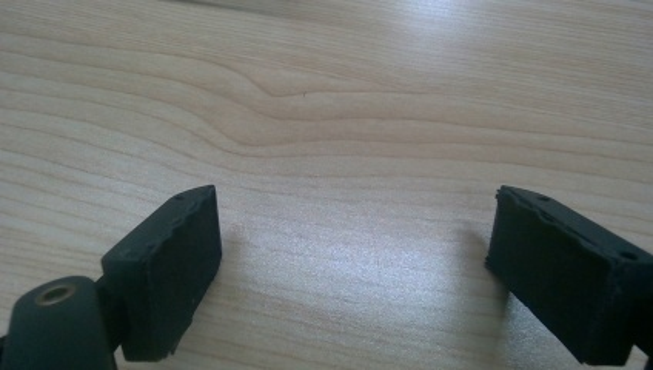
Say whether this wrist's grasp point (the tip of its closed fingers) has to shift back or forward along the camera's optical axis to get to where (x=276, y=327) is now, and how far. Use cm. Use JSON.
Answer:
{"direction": "back", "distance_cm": 1.9}

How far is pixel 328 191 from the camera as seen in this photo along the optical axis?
112mm

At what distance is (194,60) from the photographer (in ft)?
0.465

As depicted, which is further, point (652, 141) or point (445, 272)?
point (652, 141)

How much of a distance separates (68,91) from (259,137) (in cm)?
8.3

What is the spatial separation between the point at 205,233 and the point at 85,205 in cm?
6.0

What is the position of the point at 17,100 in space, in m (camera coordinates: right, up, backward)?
(-0.122, 0.033, -0.132)

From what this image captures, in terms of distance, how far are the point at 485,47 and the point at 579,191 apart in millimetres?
72

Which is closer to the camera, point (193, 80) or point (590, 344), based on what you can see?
point (590, 344)

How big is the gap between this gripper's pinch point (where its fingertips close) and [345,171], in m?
0.012

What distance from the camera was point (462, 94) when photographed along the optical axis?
132 mm

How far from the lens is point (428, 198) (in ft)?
0.366

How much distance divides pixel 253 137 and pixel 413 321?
81 mm

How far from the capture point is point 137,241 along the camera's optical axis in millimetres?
62

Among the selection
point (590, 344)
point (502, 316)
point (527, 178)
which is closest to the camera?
point (590, 344)

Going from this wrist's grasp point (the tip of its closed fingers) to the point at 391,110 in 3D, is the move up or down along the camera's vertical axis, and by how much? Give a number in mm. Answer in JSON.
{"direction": "up", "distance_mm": 35}

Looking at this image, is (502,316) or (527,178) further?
(527,178)

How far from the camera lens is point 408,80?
136 mm

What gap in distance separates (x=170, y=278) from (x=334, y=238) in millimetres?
53

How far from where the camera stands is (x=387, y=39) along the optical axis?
0.484 feet

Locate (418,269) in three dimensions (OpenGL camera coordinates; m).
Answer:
(0.028, -0.025, -0.101)

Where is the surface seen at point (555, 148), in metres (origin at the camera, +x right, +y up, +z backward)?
(0.083, 0.013, -0.121)

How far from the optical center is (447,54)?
143 mm

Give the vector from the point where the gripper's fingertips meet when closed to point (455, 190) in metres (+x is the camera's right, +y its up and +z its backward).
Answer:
(0.035, 0.005, -0.001)

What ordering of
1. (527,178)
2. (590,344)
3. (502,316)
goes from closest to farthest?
1. (590,344)
2. (502,316)
3. (527,178)

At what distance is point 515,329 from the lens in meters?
0.093

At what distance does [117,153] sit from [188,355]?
75 mm
